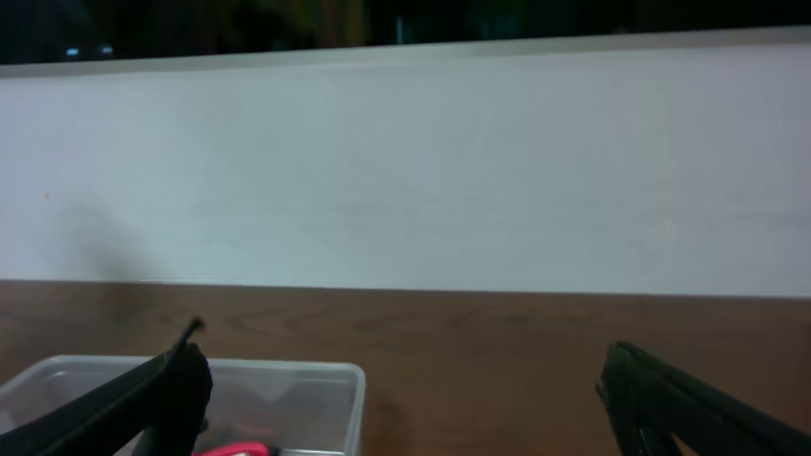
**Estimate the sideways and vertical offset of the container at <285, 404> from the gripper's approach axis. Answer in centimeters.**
10.9 cm to the left, then 23.6 cm down.

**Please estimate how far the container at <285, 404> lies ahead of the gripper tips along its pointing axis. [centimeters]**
20.3 cm.

